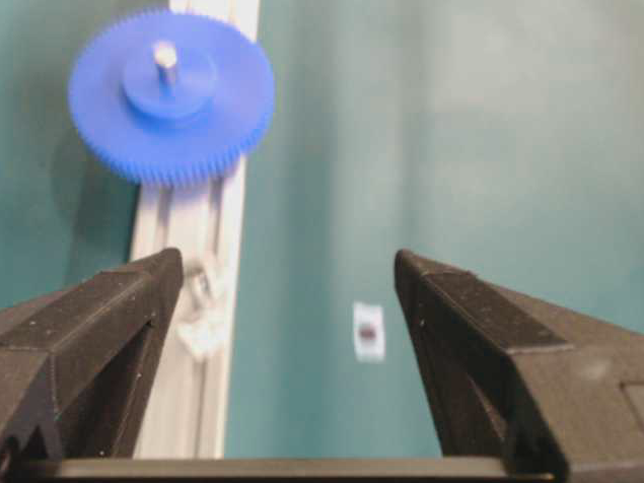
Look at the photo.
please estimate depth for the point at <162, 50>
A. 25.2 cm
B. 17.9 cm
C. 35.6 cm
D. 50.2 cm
C.

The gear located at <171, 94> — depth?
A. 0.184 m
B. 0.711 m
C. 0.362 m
C.

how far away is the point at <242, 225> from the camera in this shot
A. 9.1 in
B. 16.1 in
B.

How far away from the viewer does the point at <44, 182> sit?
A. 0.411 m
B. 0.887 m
A.

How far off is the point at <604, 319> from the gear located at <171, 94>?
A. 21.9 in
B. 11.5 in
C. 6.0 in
B.

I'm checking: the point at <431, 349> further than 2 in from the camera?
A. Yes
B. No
A.

